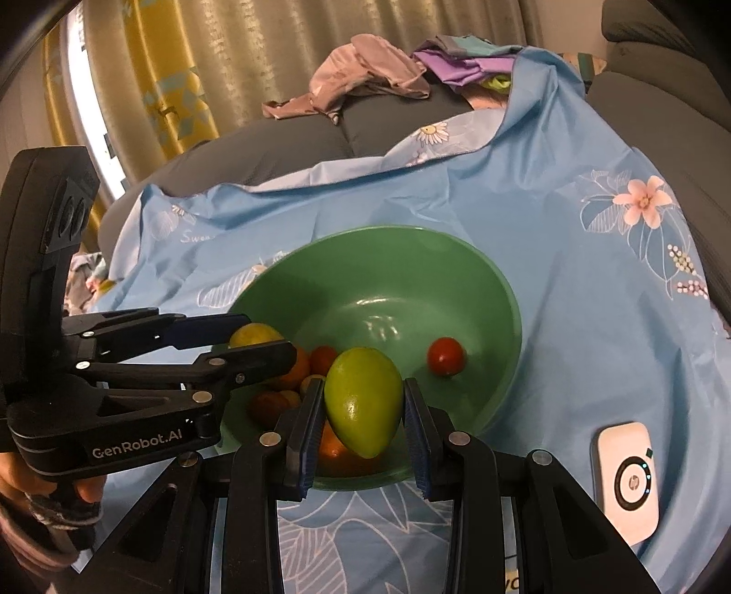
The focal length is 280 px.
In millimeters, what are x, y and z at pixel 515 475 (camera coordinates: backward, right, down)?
(-63, 44, 47)

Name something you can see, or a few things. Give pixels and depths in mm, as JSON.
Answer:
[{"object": "green fruit", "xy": [363, 401], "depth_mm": 98}, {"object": "small red tomato", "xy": [446, 356], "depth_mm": 196}, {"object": "green bowl", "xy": [461, 255], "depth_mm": 199}]

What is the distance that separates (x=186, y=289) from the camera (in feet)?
1.25

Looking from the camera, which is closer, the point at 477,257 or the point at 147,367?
the point at 147,367

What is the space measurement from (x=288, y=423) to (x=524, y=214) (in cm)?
43.0

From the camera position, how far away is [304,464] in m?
0.07

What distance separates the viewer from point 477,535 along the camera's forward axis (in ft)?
0.14

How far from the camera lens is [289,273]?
24.3 cm

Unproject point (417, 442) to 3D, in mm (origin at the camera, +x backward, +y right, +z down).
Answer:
(-81, 17, 40)

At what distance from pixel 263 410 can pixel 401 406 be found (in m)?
0.11

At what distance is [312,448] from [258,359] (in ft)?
0.19

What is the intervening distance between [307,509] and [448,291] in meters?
0.20

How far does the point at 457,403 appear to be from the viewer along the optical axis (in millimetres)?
181

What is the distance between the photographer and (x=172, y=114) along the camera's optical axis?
0.64 metres

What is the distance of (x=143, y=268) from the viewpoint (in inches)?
19.52

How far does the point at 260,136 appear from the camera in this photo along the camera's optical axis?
49.0 centimetres

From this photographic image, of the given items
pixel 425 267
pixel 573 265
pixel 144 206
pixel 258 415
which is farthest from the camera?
pixel 144 206
